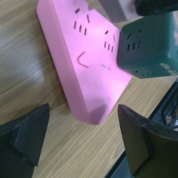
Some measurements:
1. How far in front of the end effector tip, along its axis, is the green cube at pixel 151,46? Tell me briefly.
Estimated 4.0 centimetres.
2. Looking at the image, does the green cube at pixel 151,46 sit to the right of the end effector?
Yes
